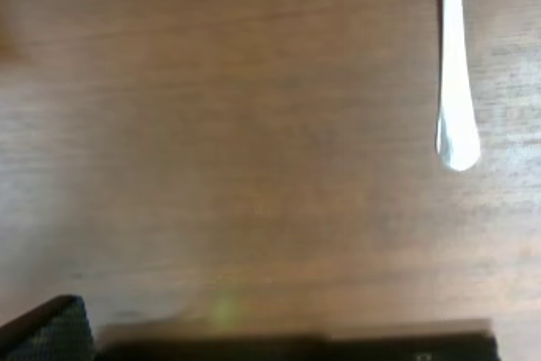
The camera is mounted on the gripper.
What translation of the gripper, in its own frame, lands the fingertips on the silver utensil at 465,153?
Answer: Right by 66 mm, down by 40 mm, forward by 150 mm
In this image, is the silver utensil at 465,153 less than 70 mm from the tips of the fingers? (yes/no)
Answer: No
